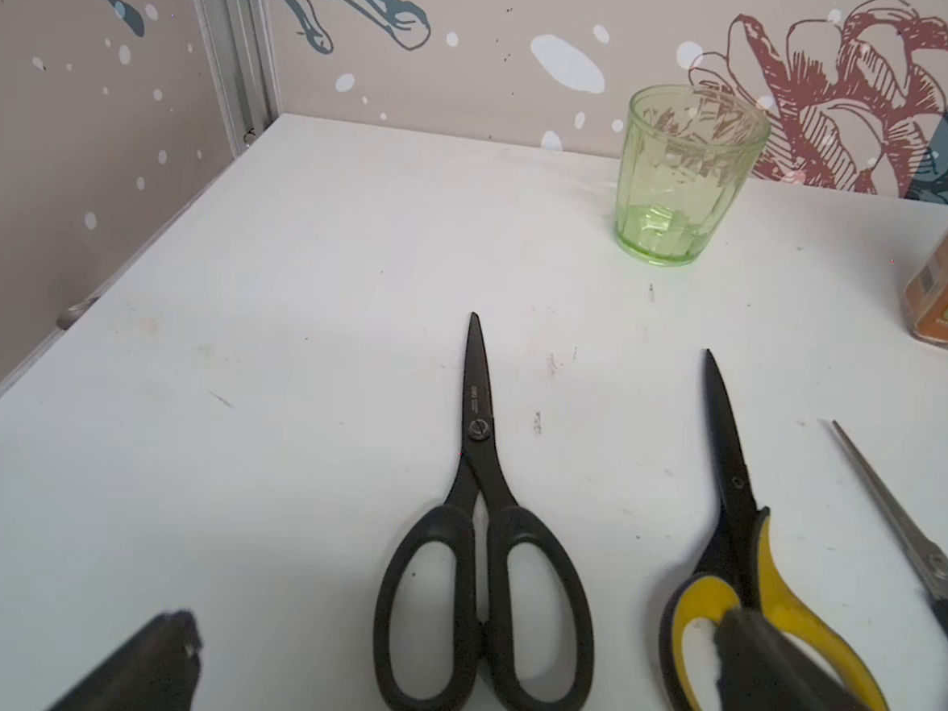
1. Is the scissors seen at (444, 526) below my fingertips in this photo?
No
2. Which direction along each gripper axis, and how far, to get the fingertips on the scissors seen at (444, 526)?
Left: 0.005 m, then down: 0.066 m, then forward: 0.087 m
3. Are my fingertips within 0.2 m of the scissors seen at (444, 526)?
Yes
